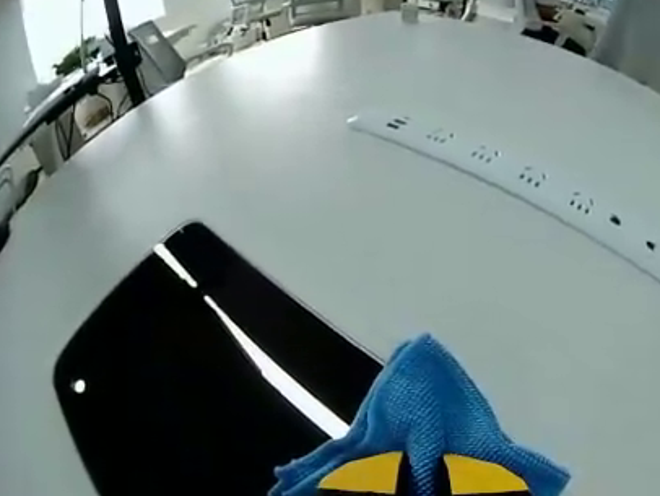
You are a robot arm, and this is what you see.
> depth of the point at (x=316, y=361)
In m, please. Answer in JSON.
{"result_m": 0.15}
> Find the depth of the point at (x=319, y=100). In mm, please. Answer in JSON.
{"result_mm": 358}
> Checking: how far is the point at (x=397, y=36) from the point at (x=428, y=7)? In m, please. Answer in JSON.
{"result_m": 4.71}
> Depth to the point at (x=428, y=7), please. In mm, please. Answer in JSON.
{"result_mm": 3915}
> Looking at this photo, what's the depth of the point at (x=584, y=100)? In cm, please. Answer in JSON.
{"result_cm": 34}
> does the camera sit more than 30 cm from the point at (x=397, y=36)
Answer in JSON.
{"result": true}
